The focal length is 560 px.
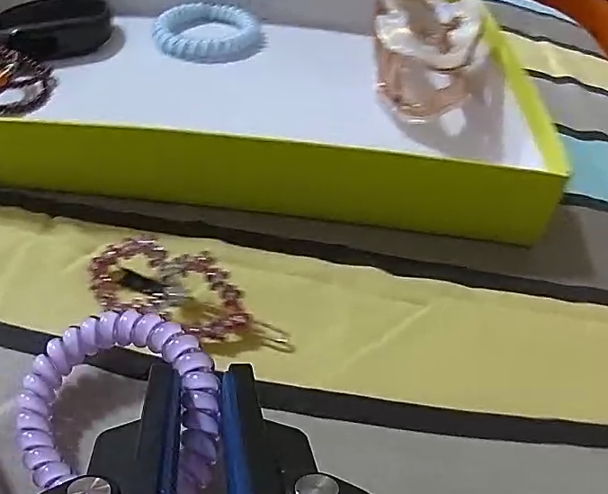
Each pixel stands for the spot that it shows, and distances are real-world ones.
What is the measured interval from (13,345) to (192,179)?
0.075 meters

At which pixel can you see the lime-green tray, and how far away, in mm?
[200, 171], 169 mm

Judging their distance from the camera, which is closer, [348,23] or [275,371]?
[275,371]

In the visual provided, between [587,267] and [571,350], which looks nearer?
[571,350]

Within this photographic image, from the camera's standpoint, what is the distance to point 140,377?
0.140m

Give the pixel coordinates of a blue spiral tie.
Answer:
(206, 31)

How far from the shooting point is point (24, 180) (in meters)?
0.174

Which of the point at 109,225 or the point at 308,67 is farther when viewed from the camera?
the point at 308,67

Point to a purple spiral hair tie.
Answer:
(92, 360)

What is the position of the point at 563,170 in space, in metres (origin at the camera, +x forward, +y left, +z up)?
(0.169, -0.087, 0.025)

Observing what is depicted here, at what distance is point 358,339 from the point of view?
15.6 centimetres

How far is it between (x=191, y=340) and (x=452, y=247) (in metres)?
0.098

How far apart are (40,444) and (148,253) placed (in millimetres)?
65

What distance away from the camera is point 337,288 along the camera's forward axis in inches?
6.57

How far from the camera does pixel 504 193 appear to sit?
0.171 meters

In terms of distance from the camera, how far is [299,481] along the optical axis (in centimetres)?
8.2

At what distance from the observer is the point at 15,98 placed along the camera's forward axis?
0.211 m

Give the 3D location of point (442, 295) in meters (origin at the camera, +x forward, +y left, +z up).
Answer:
(0.170, -0.044, -0.015)

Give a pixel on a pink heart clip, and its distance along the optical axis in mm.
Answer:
[168, 283], 156 mm

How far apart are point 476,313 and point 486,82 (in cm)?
12.9

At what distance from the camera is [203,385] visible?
118mm

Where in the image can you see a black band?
(51,22)
